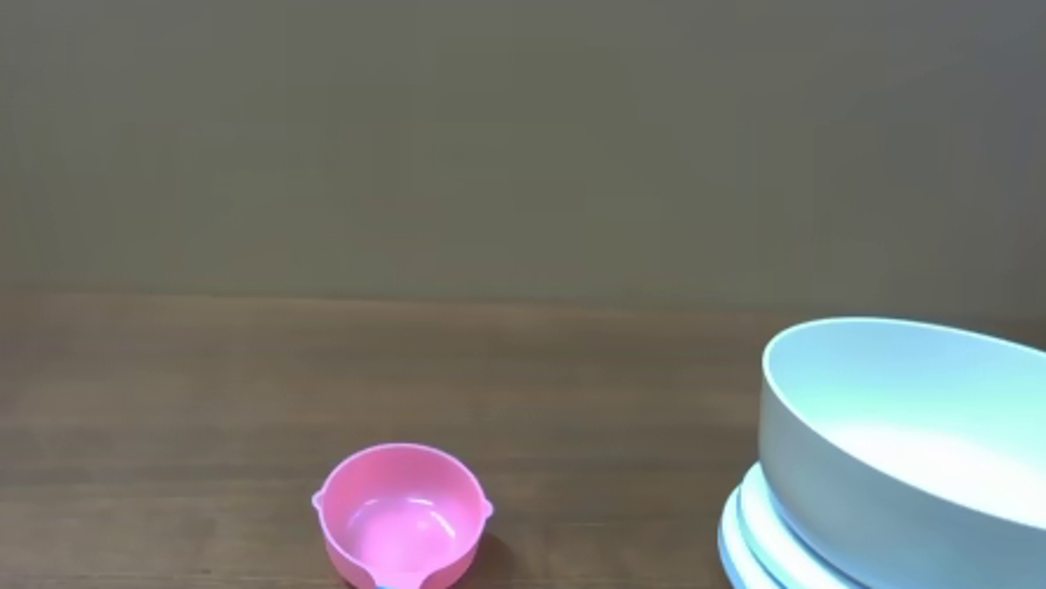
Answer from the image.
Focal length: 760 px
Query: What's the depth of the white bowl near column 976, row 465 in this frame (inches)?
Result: 14.0
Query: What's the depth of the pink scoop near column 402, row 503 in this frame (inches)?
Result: 14.5
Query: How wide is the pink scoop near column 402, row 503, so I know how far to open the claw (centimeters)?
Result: 7.6
